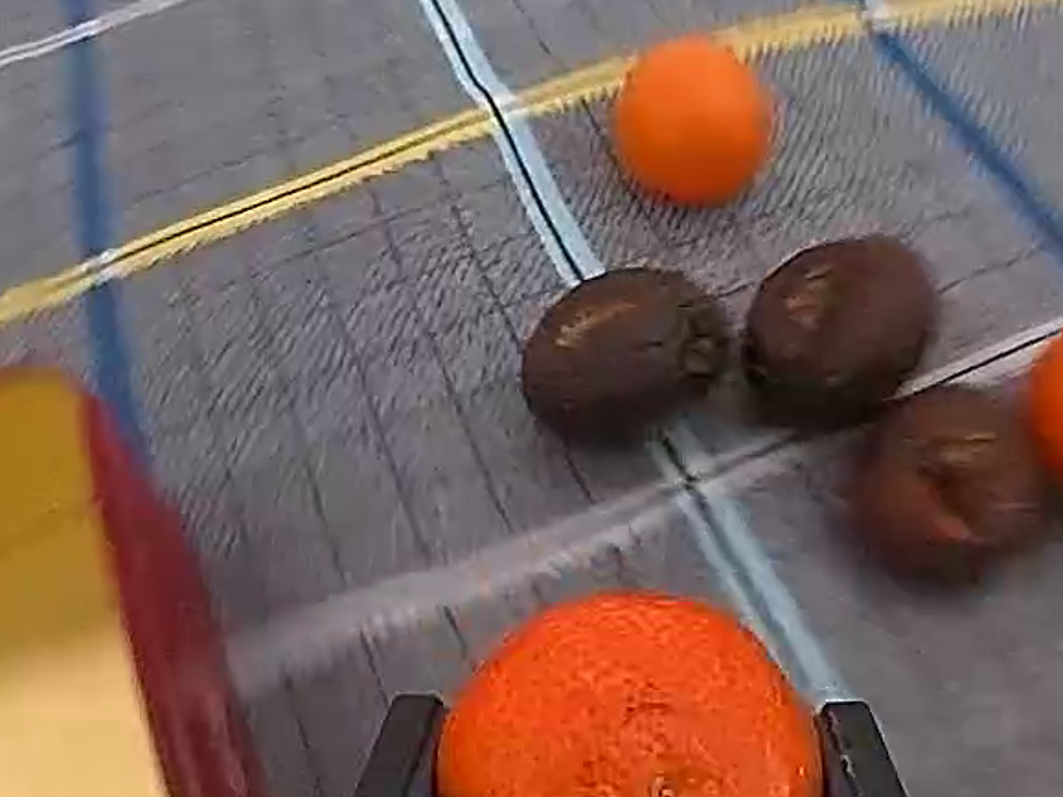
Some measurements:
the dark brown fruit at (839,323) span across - 3.5cm
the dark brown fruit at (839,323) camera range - 20.5cm
